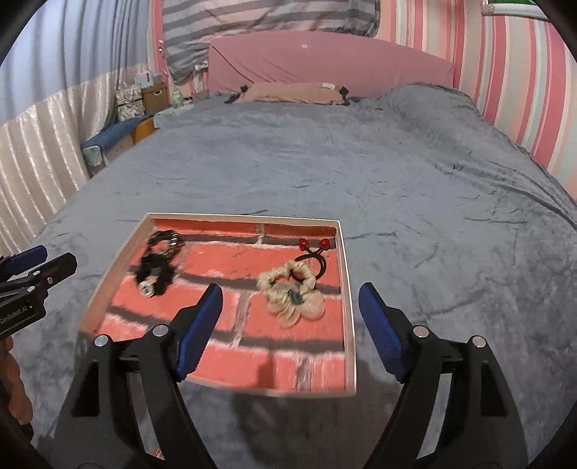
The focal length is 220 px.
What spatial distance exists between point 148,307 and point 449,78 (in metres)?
2.139

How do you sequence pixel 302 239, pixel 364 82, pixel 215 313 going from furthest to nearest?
pixel 364 82
pixel 302 239
pixel 215 313

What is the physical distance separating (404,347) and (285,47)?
1.824m

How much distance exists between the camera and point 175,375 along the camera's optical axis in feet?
0.190

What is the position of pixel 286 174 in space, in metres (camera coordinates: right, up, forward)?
(-0.004, 0.125, 0.497)

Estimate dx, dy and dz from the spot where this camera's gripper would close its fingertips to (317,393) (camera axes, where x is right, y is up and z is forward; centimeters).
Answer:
(2.4, -10.3, 2.2)

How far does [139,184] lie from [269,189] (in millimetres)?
359

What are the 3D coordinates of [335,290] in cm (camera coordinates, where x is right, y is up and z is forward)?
(5.9, -7.7, 27.1)

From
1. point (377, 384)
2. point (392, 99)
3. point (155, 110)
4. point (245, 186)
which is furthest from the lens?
point (155, 110)

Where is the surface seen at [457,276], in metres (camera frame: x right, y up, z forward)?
(0.267, -0.074, 0.272)

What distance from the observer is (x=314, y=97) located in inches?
49.10

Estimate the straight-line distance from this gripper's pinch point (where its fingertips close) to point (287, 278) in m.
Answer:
0.152

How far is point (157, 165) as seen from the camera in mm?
562

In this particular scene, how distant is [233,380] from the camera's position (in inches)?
7.27

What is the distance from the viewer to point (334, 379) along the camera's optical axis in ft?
0.610

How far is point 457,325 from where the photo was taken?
213mm

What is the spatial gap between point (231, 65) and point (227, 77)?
4.43 inches

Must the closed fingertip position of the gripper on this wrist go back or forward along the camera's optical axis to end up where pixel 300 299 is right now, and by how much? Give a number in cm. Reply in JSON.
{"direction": "forward", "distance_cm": 11.2}

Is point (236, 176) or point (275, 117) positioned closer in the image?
point (236, 176)

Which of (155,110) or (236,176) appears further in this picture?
(155,110)

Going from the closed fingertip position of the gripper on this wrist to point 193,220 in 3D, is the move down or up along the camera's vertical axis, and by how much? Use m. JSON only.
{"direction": "up", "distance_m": 0.051}

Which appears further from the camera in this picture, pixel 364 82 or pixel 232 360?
pixel 364 82

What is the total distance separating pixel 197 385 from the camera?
17.4 cm

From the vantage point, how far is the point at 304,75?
1.352m

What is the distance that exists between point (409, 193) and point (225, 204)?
0.397m

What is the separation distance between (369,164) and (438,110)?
81.3cm

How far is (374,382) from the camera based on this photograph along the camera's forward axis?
18.1 cm
